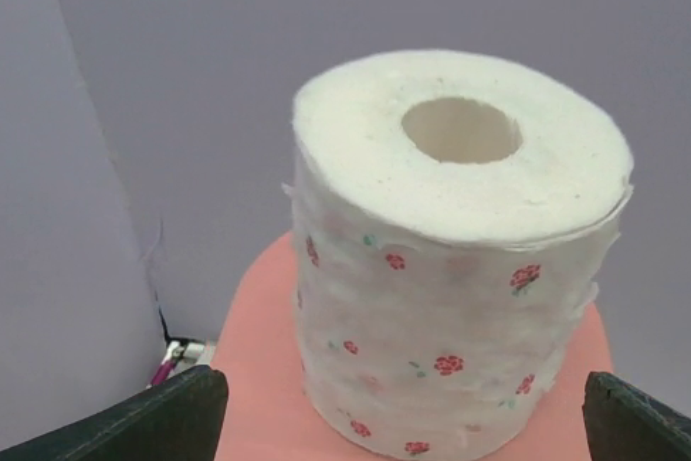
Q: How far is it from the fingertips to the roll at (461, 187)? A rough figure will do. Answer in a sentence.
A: From the fingertips, the distance to the roll at (461, 187) comes to 0.05 m.
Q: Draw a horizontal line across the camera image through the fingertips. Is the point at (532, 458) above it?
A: No.
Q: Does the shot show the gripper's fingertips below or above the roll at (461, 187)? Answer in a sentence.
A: The gripper's fingertips appear below the roll at (461, 187) in the shot.
